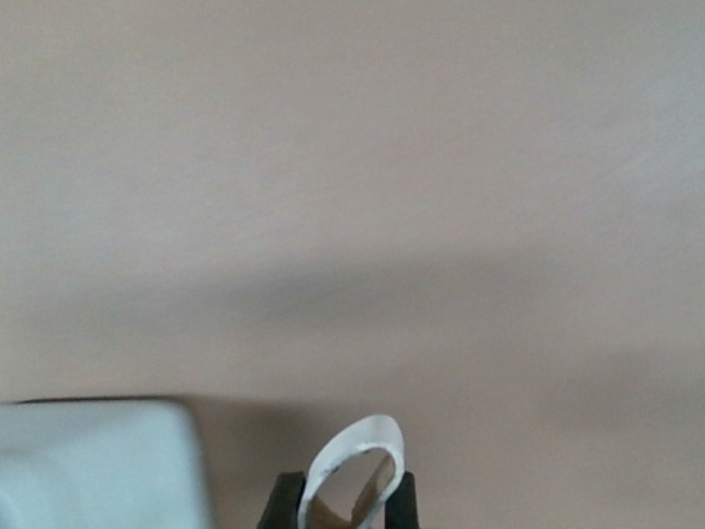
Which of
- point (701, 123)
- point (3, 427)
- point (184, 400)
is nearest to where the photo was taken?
point (701, 123)

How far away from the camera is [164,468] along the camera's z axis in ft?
0.870

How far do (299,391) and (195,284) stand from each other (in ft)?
0.240

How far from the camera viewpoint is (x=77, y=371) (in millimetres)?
323

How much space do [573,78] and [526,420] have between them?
0.140 metres

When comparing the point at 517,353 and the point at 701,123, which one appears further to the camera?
the point at 517,353

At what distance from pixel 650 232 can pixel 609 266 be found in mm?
20

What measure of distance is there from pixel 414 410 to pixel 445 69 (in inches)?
5.75

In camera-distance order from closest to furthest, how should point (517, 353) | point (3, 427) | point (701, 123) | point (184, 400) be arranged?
point (701, 123)
point (517, 353)
point (3, 427)
point (184, 400)

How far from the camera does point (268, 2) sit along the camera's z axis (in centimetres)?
26.5

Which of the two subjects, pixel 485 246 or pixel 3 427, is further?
pixel 3 427

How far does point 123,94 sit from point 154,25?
0.118 feet

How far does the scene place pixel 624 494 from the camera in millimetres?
235

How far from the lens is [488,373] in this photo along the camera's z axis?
0.249 m

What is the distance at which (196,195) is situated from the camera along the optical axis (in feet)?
0.945

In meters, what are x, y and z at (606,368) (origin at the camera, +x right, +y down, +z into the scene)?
(0.103, 0.042, 0.233)

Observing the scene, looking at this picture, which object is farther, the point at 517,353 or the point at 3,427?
the point at 3,427

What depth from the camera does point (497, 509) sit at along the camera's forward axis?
0.830 feet

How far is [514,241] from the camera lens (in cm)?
24.1

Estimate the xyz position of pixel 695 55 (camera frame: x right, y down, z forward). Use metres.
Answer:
(0.126, -0.077, 0.213)

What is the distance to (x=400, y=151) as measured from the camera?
25.3cm

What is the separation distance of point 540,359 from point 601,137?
9.2cm

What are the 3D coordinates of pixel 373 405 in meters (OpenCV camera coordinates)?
(0.010, 0.064, 0.268)
